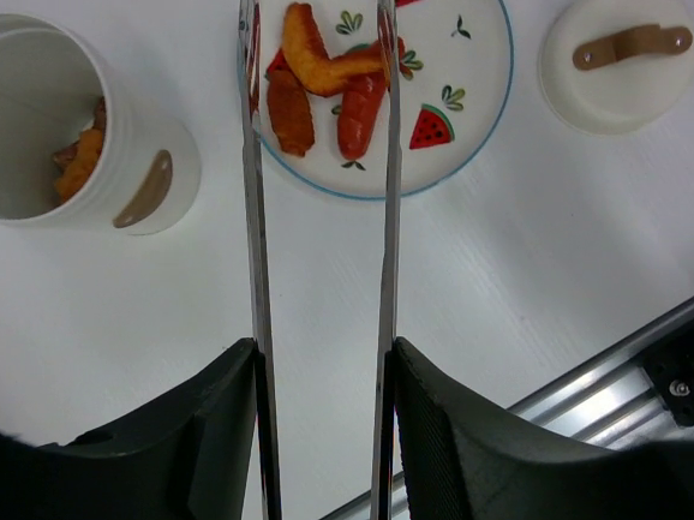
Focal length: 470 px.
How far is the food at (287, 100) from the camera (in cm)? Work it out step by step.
Real size ≈ 6.6 cm
Opposite edges: (281, 70), (298, 155)
Apparent size = √((298 - 281)² + (155 - 70)²) = 87 px
Depth = focal length · real size / apparent size = 470 · 6.6 / 87 = 35.7 cm
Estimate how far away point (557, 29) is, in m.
0.346
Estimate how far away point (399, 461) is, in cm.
39.2
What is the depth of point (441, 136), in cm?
36.1
